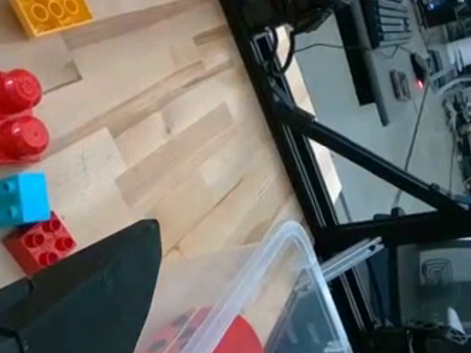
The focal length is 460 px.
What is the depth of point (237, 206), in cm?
55.9
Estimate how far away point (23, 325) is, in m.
0.061
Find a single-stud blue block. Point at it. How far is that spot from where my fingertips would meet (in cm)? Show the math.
Where the fingertips would meet: pixel (327, 236), depth ≈ 11.0 cm
Single-stud blue block: pixel (20, 207), depth ≈ 28.7 cm
Forward = object depth - fingertip depth = 28.7 - 11.0 = 17.7 cm
Right of the fingertips ≈ -17.6 cm
Down from the fingertips ≈ 1.3 cm
Total distance = √(forward² + right² + down²) = √(17.7² + (-17.6)² + 1.3²) = 25.0 cm
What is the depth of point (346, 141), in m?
0.646
